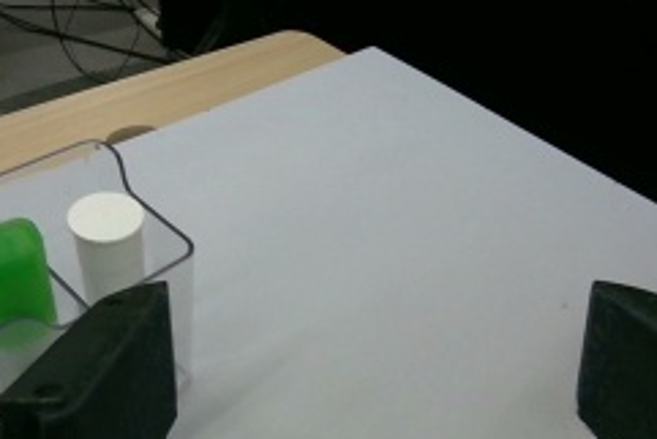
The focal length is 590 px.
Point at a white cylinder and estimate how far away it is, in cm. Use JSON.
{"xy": [107, 214], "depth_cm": 21.6}
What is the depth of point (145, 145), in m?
0.393
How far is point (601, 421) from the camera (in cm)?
9.0
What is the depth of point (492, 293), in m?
0.350
